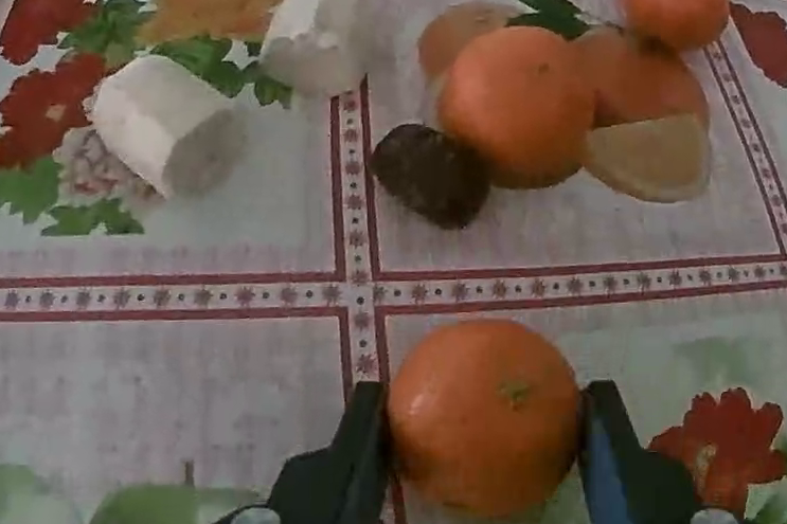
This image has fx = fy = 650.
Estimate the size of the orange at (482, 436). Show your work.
True span ≈ 3.5 cm
Edges: (482, 320), (482, 516)
Apparent span = 516 - 320 = 196 px
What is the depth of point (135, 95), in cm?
12.1
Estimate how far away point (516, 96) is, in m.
0.14
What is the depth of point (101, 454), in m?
0.11
